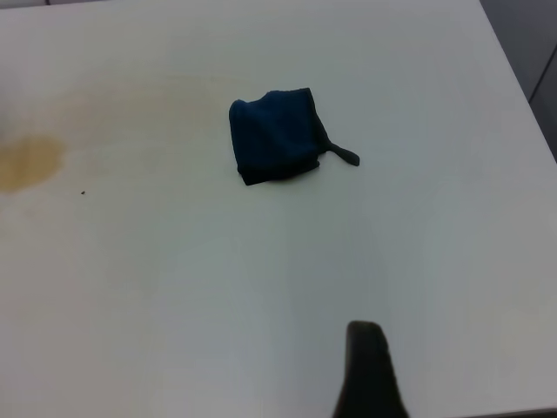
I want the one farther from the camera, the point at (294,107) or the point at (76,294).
the point at (294,107)

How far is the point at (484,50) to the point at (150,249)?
roughly 49.4cm

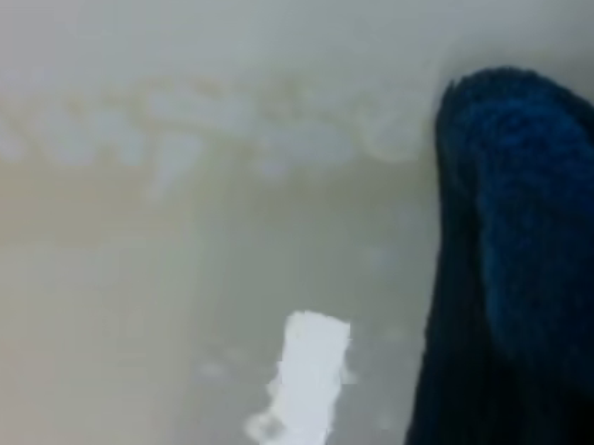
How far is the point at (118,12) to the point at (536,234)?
roughly 8.2cm

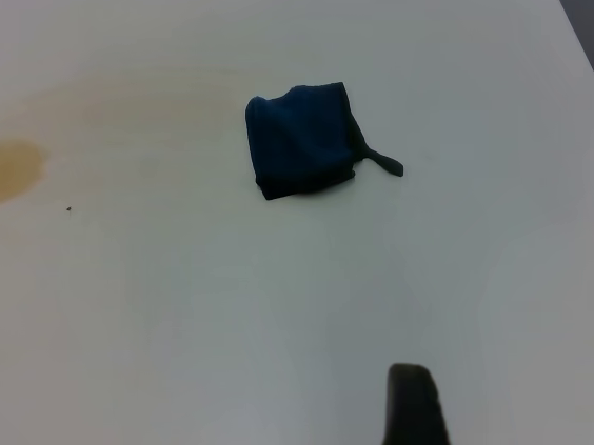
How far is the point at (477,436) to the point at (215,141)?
roughly 35.5cm

